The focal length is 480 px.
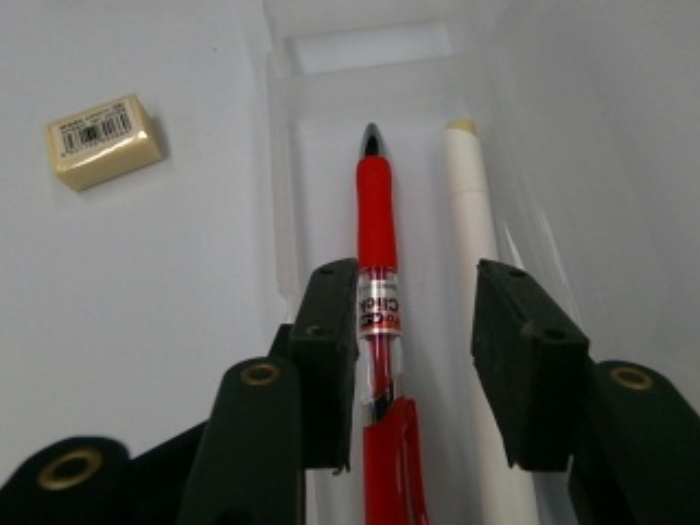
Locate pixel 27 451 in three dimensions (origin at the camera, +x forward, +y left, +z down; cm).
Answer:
(13.6, 9.0, 5.3)

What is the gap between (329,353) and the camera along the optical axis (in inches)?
2.87

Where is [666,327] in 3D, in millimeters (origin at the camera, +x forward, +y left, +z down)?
(134, -92, 19)

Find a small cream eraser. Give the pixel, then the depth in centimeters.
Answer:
(106, 136), 16.2 centimeters

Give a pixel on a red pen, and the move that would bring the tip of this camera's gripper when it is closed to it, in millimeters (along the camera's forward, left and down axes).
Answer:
(377, 206), offset (33, 5, -23)

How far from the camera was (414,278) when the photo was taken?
5.77 inches

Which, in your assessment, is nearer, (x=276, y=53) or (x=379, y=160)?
(x=379, y=160)

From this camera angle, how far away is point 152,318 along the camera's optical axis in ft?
0.488

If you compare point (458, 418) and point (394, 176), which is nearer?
point (458, 418)

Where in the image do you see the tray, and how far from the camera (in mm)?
[366,51], 186 mm

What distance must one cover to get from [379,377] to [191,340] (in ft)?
0.194

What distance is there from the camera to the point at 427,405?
131 mm

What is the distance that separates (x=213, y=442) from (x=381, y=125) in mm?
137

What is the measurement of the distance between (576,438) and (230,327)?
0.104m

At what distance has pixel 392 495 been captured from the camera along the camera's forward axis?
0.374 feet

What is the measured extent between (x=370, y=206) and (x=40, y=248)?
11.1cm

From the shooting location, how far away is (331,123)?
173 millimetres

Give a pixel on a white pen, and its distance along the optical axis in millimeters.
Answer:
(469,206), 146 millimeters

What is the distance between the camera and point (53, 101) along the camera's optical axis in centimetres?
18.7

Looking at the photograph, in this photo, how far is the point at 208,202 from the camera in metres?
0.163
